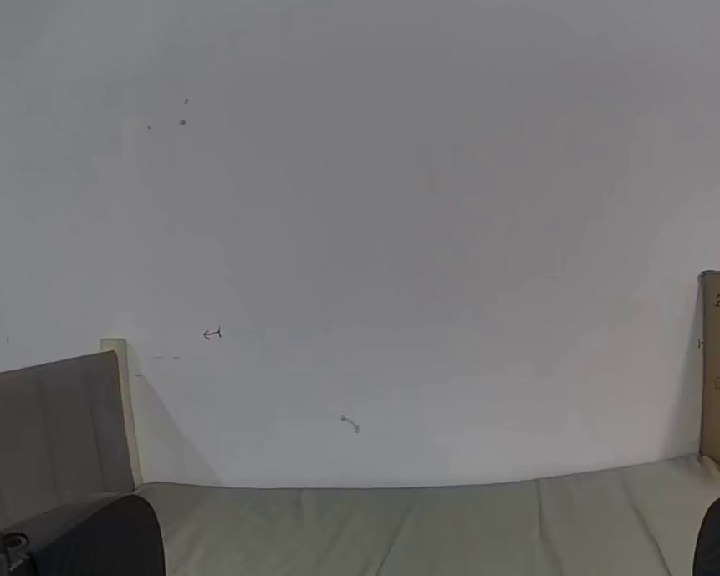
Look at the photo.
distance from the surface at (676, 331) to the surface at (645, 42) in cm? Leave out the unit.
79.9
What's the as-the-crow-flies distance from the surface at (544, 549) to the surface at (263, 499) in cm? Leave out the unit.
63.8
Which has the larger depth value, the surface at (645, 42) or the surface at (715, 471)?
surface at (645, 42)
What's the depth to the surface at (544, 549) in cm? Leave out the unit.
71.8
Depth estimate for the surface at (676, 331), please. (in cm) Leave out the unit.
102.8
